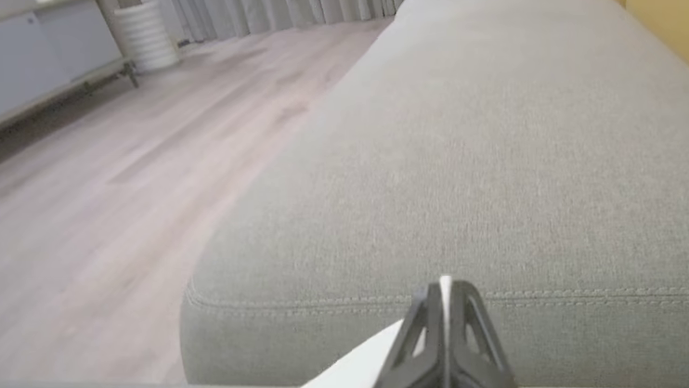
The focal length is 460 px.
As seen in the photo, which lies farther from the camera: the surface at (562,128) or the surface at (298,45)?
the surface at (298,45)
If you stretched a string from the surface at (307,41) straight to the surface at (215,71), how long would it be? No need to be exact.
60 cm
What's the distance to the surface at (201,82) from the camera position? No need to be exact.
267 cm
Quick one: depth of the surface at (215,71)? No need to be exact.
284 cm
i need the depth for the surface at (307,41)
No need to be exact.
308 cm
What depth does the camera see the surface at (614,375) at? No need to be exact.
27 cm
